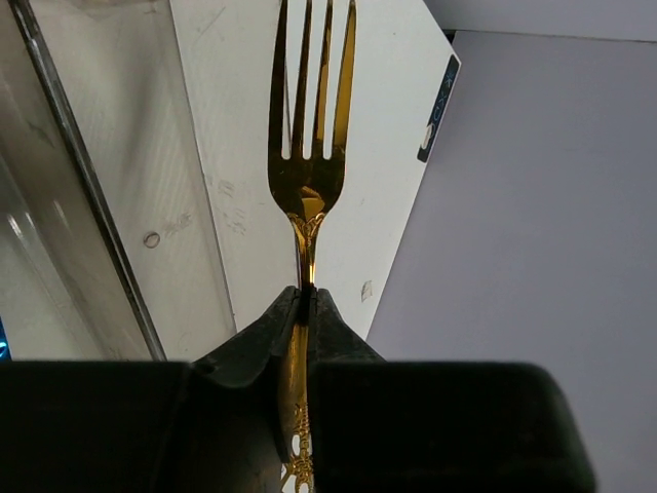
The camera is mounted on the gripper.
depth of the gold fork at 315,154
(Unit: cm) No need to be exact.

13 centimetres.

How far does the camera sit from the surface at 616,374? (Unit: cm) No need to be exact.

38 centimetres.

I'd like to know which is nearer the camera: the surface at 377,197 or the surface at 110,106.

The surface at 110,106.

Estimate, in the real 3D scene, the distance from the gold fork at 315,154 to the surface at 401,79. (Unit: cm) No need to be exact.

26 centimetres.

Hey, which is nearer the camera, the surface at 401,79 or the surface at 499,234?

The surface at 401,79.

